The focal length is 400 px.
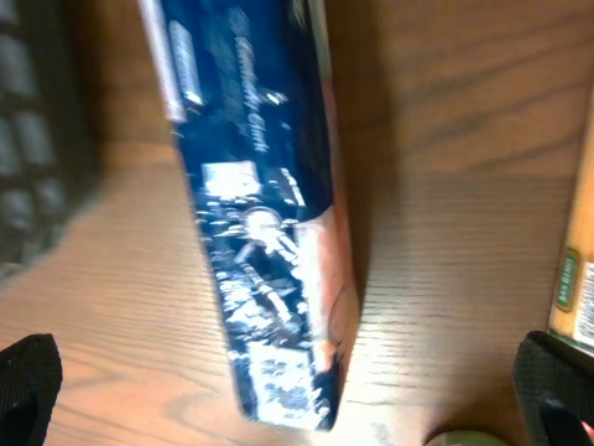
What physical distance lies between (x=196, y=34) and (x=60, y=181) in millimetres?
143

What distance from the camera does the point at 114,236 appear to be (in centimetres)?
28.6

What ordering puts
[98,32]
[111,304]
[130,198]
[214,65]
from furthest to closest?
[111,304] → [130,198] → [98,32] → [214,65]

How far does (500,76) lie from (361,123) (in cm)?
6.8

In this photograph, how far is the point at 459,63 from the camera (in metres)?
0.189

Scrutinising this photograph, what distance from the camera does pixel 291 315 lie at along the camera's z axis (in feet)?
0.596

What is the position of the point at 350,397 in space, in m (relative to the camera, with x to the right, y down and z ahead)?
(0.037, 0.121, 0.280)

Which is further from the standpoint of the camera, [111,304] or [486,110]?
[111,304]

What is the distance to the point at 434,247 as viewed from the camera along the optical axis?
0.225 meters

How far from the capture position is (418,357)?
9.99 inches

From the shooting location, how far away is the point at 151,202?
0.267m

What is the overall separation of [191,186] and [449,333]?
0.175 m

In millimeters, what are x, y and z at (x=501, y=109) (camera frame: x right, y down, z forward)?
(98, -54, 191)

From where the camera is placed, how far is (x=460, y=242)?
0.720 feet

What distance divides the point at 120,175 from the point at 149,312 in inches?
4.21

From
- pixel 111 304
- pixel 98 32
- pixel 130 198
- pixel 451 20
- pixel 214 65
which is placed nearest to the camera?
pixel 214 65

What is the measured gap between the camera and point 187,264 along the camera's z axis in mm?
277

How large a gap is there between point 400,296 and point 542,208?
9.0 centimetres

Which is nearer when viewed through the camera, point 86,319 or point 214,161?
point 214,161

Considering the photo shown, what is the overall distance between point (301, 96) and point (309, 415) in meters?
0.154

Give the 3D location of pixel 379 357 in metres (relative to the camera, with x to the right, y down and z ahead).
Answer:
(0.053, 0.087, 0.261)

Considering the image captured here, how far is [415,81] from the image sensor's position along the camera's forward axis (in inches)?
7.75
